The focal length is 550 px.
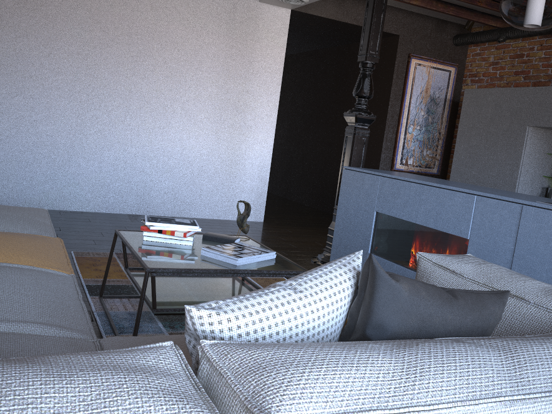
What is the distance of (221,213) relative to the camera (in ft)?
20.4

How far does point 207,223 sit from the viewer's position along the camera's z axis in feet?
19.2

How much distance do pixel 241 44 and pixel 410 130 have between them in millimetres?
2471

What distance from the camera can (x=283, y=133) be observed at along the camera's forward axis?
9517mm

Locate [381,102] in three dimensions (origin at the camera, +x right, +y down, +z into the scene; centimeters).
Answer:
(134, -133, 707)

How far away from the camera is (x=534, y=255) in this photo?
2.73 metres

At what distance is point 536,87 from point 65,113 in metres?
4.61

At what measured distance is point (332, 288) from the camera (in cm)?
115

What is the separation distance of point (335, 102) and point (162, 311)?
20.4ft

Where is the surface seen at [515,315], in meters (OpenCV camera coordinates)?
(0.68, 0.31, 1.60)

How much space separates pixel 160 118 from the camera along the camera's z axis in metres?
5.74

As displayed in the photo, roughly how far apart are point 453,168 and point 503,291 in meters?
5.31

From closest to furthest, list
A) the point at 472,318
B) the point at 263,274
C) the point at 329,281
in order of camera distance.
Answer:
the point at 329,281 < the point at 472,318 < the point at 263,274

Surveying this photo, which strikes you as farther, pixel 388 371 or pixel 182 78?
pixel 182 78

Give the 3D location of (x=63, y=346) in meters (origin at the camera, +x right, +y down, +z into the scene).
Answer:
(-0.56, 0.37, 1.44)

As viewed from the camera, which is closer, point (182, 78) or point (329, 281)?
point (329, 281)

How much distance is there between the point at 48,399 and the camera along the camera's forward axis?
0.65m

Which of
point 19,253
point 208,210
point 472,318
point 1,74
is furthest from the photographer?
point 208,210

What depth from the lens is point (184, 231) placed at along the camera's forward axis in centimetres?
274

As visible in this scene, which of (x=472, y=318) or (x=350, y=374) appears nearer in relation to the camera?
(x=350, y=374)

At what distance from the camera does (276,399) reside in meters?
0.74

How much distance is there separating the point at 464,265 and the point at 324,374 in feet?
4.01

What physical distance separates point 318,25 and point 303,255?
330cm
